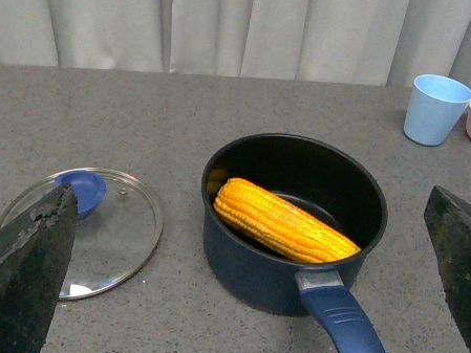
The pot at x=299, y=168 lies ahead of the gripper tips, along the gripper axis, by 0.296 m.
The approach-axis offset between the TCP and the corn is 0.220 m.
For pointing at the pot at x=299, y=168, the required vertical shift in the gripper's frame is down.
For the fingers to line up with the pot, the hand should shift 0.090 m right.
